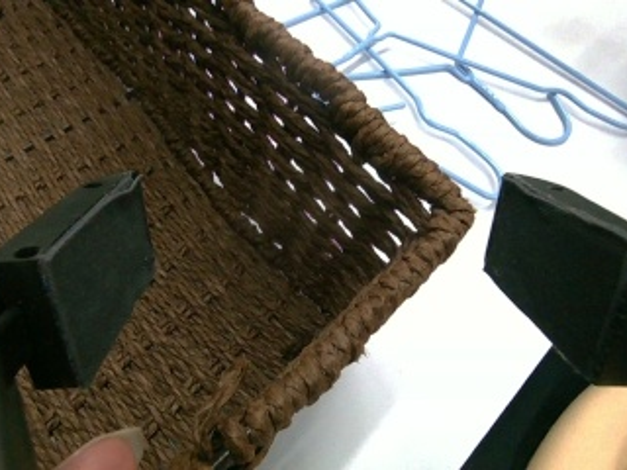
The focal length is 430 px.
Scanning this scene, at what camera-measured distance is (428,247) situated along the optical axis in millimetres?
103

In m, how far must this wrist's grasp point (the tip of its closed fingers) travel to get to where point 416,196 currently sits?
0.03

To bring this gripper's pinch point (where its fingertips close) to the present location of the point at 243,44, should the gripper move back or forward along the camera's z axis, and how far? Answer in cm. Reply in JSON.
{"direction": "forward", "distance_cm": 3.4}

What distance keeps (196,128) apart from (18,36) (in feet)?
0.49

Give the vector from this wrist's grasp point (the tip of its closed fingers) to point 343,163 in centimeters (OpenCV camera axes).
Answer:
(0.9, -1.8, 2.8)

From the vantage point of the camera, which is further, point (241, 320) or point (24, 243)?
point (241, 320)

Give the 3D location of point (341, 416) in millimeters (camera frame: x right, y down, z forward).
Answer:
(13, 83, 196)

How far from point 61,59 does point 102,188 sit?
0.744ft

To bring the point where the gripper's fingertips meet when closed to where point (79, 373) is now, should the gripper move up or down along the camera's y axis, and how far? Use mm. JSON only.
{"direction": "down", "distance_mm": 28}

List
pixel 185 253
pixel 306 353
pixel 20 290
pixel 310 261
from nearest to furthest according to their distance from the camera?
1. pixel 20 290
2. pixel 306 353
3. pixel 310 261
4. pixel 185 253

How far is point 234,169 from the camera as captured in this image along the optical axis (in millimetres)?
202

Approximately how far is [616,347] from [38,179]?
0.24 m

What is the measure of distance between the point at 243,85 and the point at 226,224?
0.09 m

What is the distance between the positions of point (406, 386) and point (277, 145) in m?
0.13

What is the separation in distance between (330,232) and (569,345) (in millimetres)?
98

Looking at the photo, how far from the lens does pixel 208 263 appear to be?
212 millimetres

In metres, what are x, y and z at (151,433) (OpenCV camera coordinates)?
(-0.066, 0.082, 0.171)

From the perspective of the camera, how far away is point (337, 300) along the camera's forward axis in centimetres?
19.1

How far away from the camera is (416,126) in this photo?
11.74 inches

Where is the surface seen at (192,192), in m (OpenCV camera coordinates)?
(-0.066, -0.023, 0.229)

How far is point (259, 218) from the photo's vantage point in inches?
8.24

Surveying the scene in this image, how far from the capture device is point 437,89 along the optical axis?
0.32 m

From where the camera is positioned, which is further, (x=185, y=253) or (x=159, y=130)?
(x=159, y=130)

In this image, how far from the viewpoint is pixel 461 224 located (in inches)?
4.09

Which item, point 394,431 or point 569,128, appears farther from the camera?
point 569,128

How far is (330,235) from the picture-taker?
0.17 meters

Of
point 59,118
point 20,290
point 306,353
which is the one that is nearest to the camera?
point 20,290
